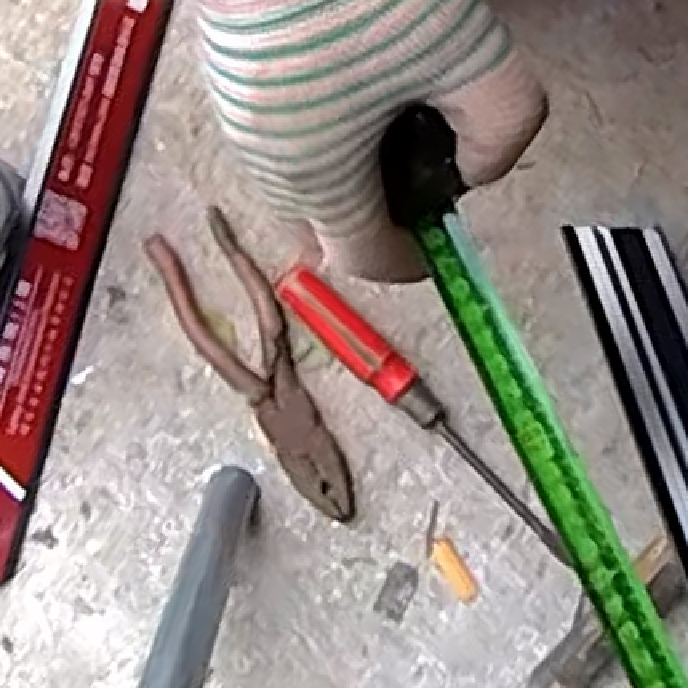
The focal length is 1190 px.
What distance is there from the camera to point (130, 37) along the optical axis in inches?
25.90

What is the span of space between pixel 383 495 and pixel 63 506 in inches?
6.45

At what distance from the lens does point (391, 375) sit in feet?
1.989

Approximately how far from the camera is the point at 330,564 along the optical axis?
60.9 centimetres

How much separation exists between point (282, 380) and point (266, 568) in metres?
0.094

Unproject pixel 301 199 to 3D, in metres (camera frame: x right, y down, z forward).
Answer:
(-0.013, -0.046, 0.373)

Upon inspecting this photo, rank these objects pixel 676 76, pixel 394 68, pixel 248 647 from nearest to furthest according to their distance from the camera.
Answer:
pixel 394 68, pixel 248 647, pixel 676 76

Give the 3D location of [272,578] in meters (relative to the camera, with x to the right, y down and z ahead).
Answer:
(-0.036, 0.116, 0.606)

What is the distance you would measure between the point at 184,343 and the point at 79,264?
0.230ft

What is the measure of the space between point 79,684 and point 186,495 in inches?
4.06

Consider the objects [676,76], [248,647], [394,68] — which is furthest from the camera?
[676,76]

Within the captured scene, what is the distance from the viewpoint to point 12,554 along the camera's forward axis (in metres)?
0.610

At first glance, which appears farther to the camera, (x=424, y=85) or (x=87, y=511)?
(x=87, y=511)

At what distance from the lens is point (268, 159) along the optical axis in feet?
1.200

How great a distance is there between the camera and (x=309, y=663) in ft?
1.960

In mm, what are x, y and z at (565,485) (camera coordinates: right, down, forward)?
(76, 48, 416)

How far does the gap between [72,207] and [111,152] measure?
4.0cm

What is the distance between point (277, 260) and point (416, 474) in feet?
0.444

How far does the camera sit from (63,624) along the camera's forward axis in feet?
1.980

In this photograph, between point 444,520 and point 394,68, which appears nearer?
point 394,68

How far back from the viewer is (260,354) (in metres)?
0.628

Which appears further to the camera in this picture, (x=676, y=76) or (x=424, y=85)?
(x=676, y=76)

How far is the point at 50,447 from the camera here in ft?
2.048
